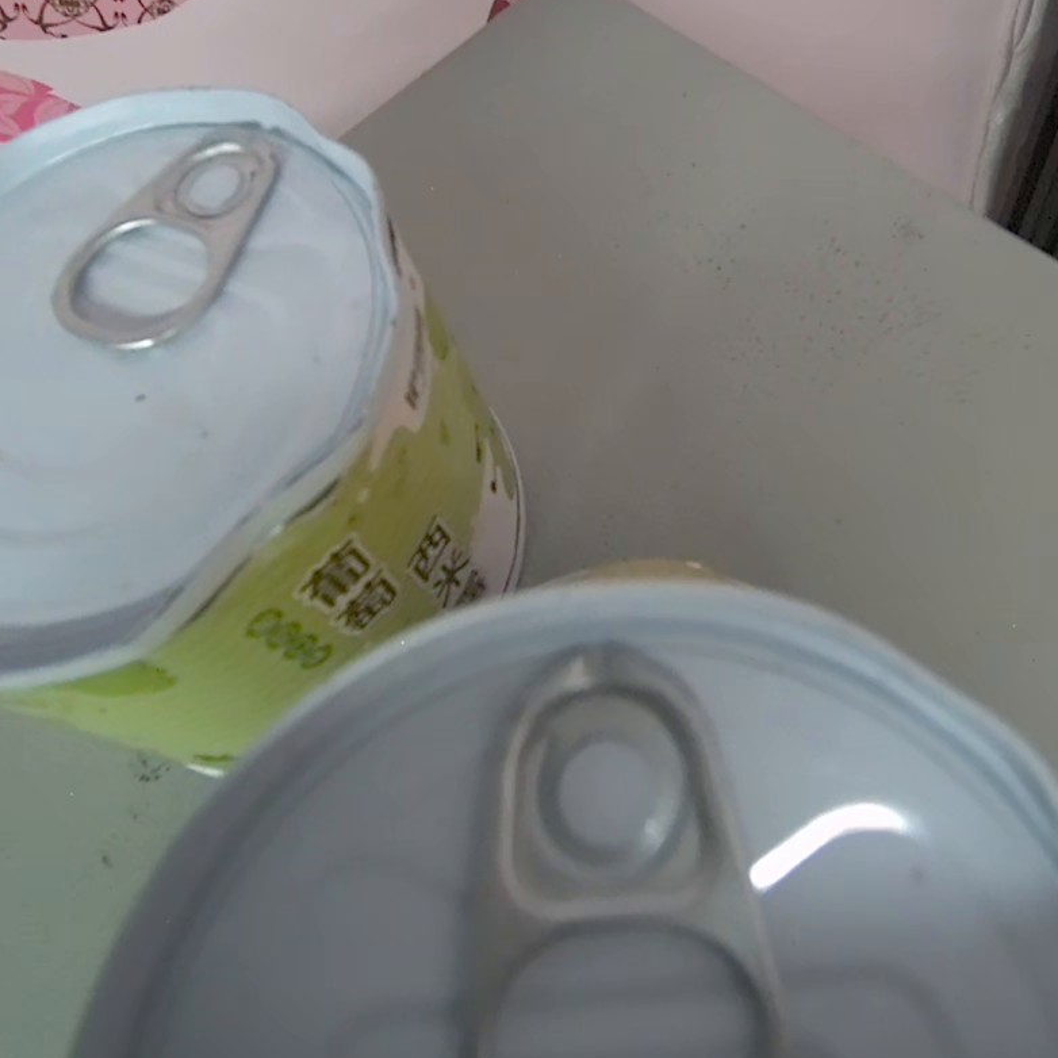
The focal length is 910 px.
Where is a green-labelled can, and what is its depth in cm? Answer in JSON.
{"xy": [144, 462], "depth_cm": 9.9}
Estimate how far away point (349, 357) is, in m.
0.102
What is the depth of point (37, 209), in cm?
11.9
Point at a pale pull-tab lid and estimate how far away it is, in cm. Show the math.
Position in the image: (198, 207)
Edge pixels: (83, 336), (282, 142)
Apparent size = √((282 − 83)² + (336 − 142)²) = 278 px
Actual size ≈ 3.3 cm
Distance = focal length × actual size / apparent size = 910 × 3.3 / 278 = 10.8 cm
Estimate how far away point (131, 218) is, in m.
0.116
